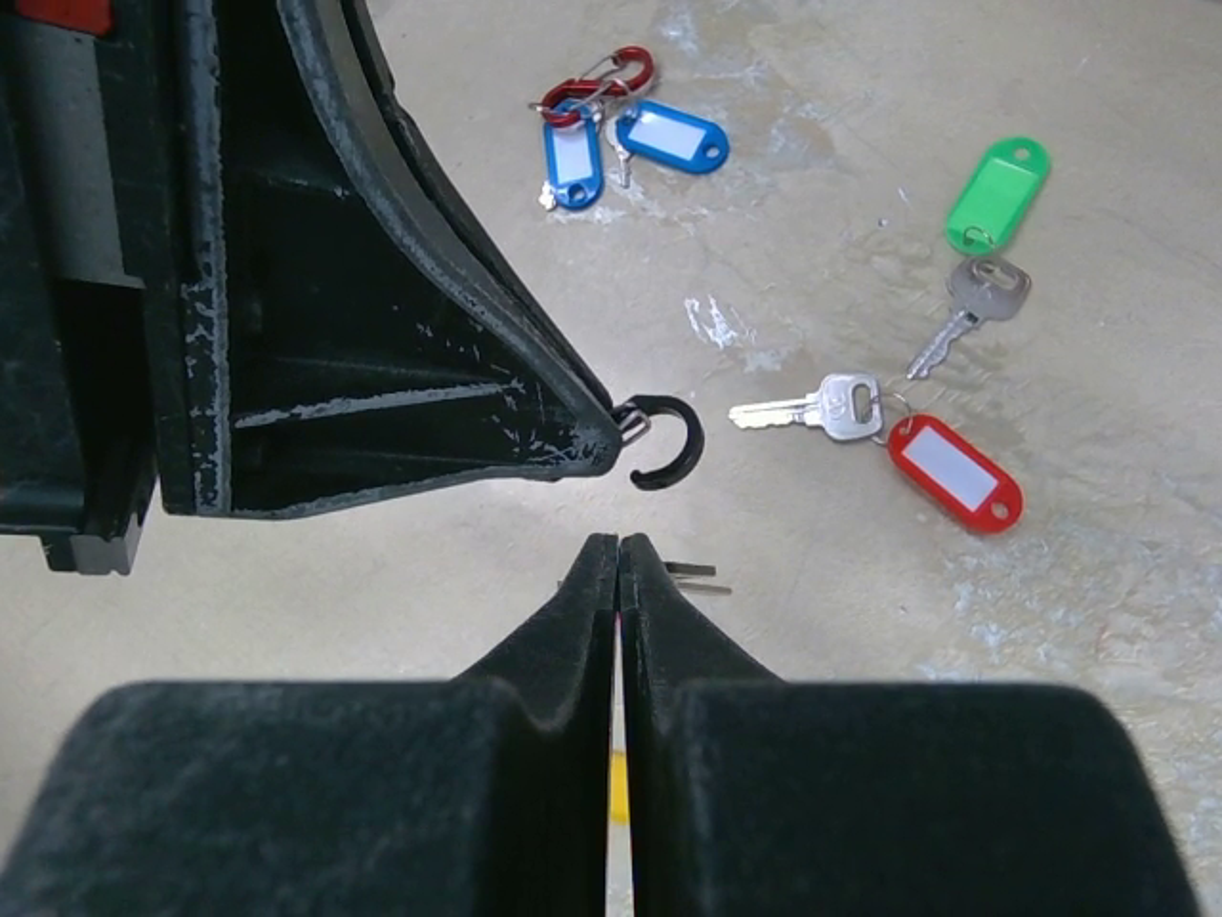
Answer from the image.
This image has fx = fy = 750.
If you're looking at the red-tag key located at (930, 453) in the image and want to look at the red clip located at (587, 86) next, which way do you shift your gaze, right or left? Left.
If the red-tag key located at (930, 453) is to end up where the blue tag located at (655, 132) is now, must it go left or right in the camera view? Left.
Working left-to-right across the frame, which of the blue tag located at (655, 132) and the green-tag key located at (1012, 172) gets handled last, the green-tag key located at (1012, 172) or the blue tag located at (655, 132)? The green-tag key.
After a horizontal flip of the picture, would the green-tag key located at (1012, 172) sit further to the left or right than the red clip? Left.
